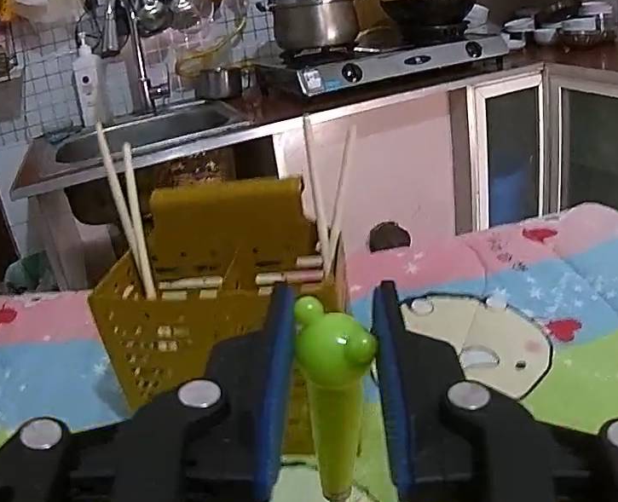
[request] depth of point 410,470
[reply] 0.2 ft
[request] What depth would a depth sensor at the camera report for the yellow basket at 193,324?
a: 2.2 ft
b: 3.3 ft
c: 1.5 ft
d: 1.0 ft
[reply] d
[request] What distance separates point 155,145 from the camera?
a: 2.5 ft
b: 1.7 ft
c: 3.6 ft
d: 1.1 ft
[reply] c
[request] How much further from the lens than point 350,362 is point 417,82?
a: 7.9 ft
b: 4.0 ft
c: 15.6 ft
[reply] b
